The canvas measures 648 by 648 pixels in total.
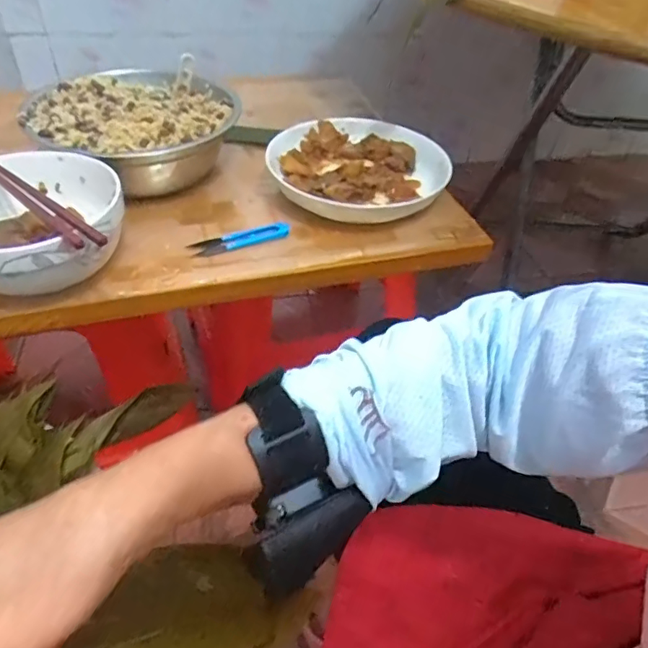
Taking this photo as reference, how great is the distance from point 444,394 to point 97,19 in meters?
1.64

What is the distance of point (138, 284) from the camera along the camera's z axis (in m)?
0.49

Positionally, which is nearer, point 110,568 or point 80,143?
point 110,568

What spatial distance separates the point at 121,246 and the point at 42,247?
12.1cm

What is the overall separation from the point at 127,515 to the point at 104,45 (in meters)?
1.66

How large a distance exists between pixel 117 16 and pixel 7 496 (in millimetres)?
1439

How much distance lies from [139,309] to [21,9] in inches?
53.23

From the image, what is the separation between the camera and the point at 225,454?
0.782 feet

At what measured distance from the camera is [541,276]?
1.44 meters

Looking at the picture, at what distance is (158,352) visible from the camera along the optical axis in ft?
3.16

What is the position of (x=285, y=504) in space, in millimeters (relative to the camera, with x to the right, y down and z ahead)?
(-19, 90, 269)

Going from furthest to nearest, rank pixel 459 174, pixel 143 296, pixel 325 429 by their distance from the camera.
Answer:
pixel 459 174 > pixel 143 296 > pixel 325 429

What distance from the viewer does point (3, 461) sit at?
52.2cm

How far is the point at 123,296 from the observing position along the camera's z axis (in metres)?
0.48

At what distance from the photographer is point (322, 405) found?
265 millimetres

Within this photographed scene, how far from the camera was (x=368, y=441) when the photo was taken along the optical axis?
0.28m

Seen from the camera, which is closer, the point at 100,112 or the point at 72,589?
the point at 72,589

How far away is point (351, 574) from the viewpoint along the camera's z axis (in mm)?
496

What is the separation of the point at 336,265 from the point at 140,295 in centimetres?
18.8

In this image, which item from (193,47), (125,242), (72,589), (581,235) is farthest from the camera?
(193,47)

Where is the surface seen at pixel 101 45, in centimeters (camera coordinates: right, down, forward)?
(-62.5, -78.1, 151.5)

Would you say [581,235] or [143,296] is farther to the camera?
[581,235]

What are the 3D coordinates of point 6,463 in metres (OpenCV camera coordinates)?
(-0.307, 0.135, 0.522)
